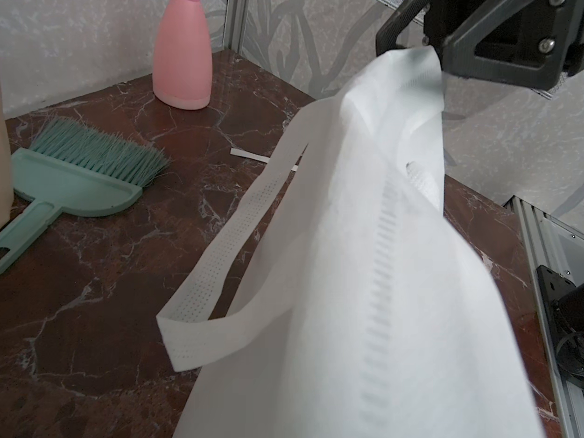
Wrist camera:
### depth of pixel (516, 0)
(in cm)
Approximately 14.1 cm

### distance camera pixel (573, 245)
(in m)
Approximately 0.599 m

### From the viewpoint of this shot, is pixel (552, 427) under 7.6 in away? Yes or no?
No

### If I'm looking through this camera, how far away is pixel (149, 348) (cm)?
Approximately 27.1 cm

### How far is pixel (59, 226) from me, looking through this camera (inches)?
Approximately 12.7 in

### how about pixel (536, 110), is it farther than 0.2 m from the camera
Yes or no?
Yes

